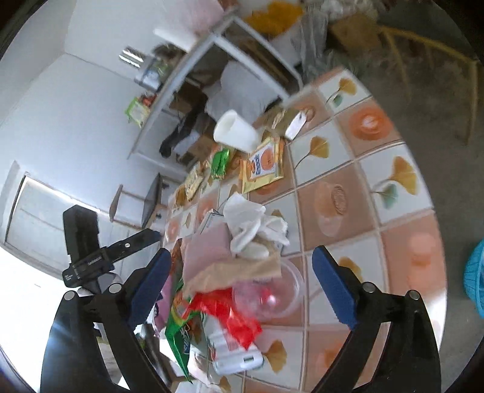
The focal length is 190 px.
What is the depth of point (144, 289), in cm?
7.3
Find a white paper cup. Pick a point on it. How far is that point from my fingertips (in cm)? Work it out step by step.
Where the fingertips would meet: pixel (241, 250), depth ≈ 12.9 cm
White paper cup: pixel (232, 131), depth ≈ 33.7 cm
Forward = object depth − fingertip depth = 33.7 − 12.9 = 20.8 cm
Right of the fingertips ≈ -1.5 cm
Down from the fingertips ≈ -16.5 cm
Straight-line distance = √(forward² + right² + down²) = √(20.8² + (-1.5)² + (-16.5)²) = 26.6 cm
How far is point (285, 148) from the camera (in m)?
0.322
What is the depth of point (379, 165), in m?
0.178
